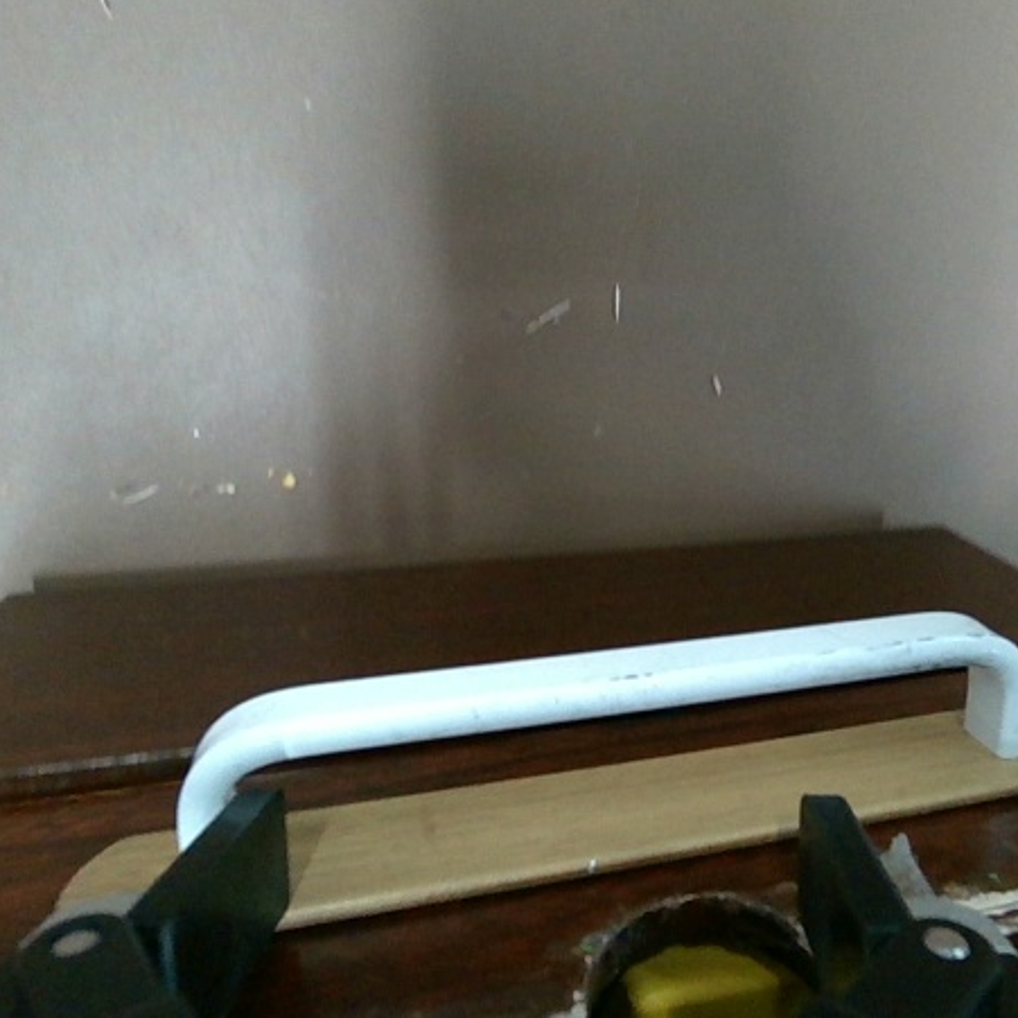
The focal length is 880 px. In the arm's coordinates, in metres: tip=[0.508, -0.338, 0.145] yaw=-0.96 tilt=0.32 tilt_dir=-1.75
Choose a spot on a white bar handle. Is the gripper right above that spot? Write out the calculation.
White bar handle: pixel (617, 691)
Where the gripper would land: (543, 816)
Error right in the image ≈ 0.014 m
Error up in the image ≈ 0.025 m
Image right, in the arm's axes = (cos(yaw), sin(yaw)) = (cos(-0.96), sin(-0.96)) = (0.574, -0.819)
Image up, in the arm's axes = (-sin(yaw), cos(yaw)) = (0.819, 0.574)
Move = error right × image right + error up × image up = 0.014 × (0.574, -0.819) + 0.025 × (0.819, 0.574) = (0.029, 0.003) m
Target = tip + move = (0.508, -0.338) + (0.029, 0.003) = (0.537, -0.335) m
Length of the move = √(0.029² + 0.003²) = 0.029 m
Lined up (within 0.02 m)? 0.029 ≥ 0.02, so no
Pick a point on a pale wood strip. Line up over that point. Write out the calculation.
Pale wood strip: pixel (635, 813)
Where the gripper would land: (543, 816)
Error right in the image ≈ 0.017 m
Error up in the image ≈ -0.002 m
Image right, in the arm's axes = (cos(yaw), sin(yaw)) = (cos(-0.96), sin(-0.96)) = (0.574, -0.819)
Image up, in the arm's axes = (-sin(yaw), cos(yaw)) = (0.819, 0.574)
Move = error right × image right + error up × image up = 0.017 × (0.574, -0.819) + (-0.002) × (0.819, 0.574) = (0.008, -0.015) m
Target = tip + move = (0.508, -0.338) + (0.008, -0.015) = (0.516, -0.353) m
Length of the move = √(0.008² + (-0.015)²) = 0.017 m
Lined up before moving (within 0.02 m)? 0.017 < 0.02, so yes
